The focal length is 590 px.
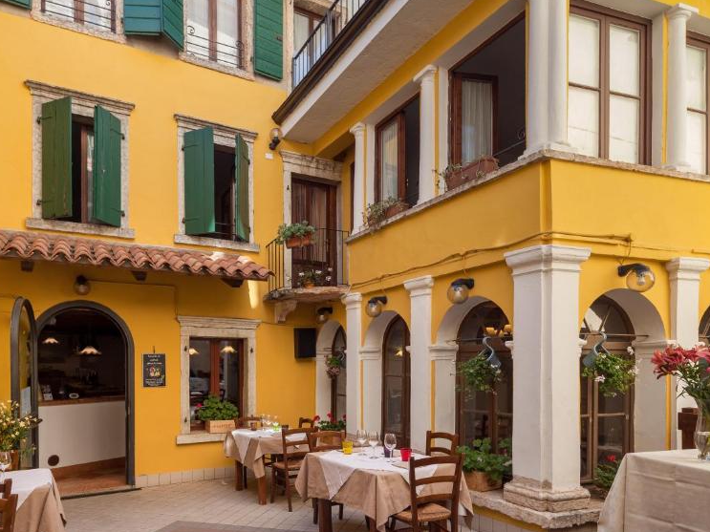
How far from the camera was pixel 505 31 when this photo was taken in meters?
7.02

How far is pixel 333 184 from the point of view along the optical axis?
11487 millimetres

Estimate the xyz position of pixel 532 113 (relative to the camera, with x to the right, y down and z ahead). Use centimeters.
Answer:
(182, -157, 621)

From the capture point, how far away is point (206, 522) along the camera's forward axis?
6.87 metres

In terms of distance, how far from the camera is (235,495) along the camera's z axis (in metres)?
8.27

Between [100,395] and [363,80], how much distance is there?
7190 millimetres

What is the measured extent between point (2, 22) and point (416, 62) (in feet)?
19.6

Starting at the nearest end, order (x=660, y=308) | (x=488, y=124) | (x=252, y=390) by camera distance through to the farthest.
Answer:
1. (x=660, y=308)
2. (x=488, y=124)
3. (x=252, y=390)

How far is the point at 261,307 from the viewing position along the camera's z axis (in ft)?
33.7

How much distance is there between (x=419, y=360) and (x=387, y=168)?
3.24 m

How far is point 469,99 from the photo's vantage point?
7.81 meters

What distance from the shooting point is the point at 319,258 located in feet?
35.9

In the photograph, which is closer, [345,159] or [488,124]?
[488,124]

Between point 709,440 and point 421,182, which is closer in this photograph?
point 709,440

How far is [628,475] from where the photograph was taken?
17.3 ft

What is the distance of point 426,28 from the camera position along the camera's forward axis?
25.2 feet

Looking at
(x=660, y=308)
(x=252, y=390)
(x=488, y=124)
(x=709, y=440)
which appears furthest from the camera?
(x=252, y=390)

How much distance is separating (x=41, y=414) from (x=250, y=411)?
338 centimetres

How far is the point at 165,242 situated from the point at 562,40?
6.32m

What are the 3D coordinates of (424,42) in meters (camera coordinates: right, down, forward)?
(0.92, -3.00, 7.99)

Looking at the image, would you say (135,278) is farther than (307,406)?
No

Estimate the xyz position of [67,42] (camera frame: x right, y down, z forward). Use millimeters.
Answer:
(-4374, -3402, 8627)

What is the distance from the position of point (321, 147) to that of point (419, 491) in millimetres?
7042
